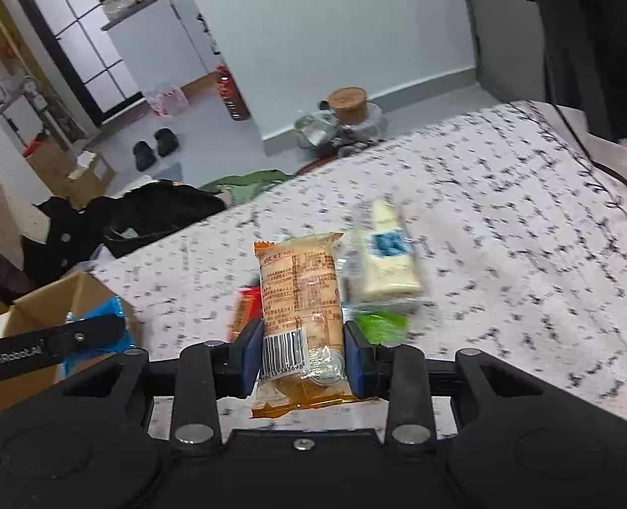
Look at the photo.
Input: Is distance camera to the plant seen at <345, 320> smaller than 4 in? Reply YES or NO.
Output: The camera can't see the plant from here.
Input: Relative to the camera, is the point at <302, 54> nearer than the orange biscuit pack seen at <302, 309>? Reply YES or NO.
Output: NO
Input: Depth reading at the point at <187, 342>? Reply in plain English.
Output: 14.0 in.
